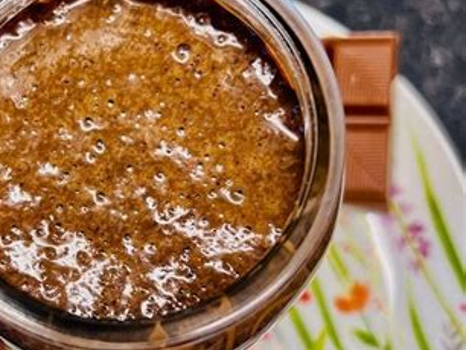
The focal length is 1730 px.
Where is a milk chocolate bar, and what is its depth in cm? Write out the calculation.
Location: (366, 110)
Endpoints: (364, 32), (369, 203)
Apparent size = √((369 - 364)² + (203 - 32)²) = 171 px
Actual size ≈ 3.9 cm
Distance = focal length × actual size / apparent size = 1730 × 3.9 / 171 = 39.5 cm
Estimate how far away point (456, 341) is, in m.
0.406
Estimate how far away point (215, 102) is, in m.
0.357
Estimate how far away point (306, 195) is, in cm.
34.6
